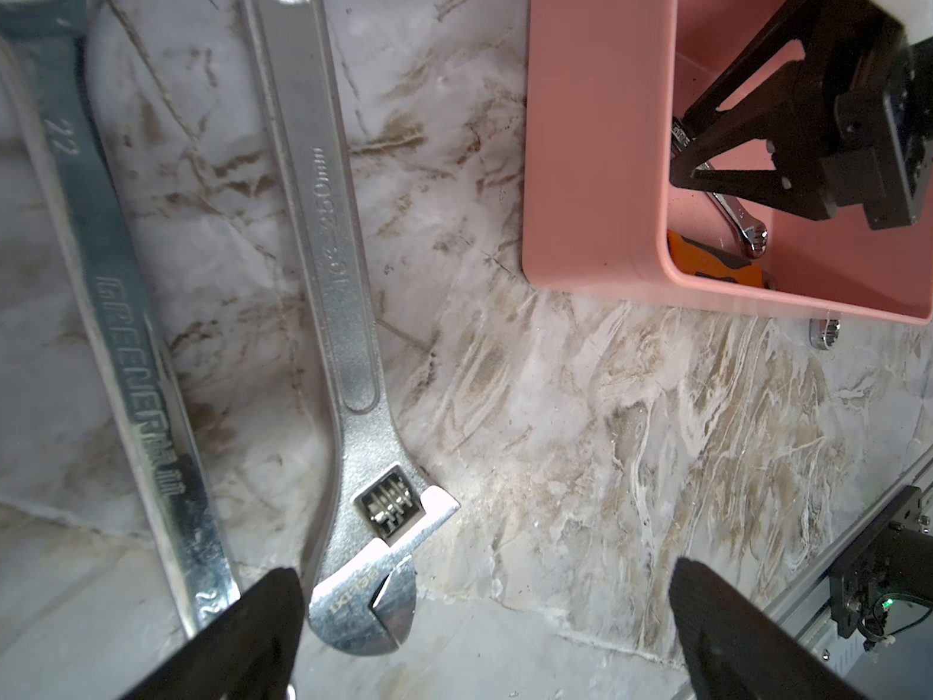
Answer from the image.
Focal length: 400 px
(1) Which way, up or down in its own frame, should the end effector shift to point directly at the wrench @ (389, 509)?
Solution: Down
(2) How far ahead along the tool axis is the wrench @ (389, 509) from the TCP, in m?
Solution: 0.049m
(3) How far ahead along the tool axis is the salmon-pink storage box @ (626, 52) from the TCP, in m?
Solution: 0.092m
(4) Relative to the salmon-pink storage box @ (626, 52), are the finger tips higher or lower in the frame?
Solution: Lower
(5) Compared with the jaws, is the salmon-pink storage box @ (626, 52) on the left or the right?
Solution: Right
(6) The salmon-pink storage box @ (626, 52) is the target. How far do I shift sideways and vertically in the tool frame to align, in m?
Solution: 0.044m to the right, then 0.112m up
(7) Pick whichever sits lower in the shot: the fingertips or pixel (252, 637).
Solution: Pixel (252, 637)
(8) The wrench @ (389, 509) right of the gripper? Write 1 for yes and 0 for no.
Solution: 0
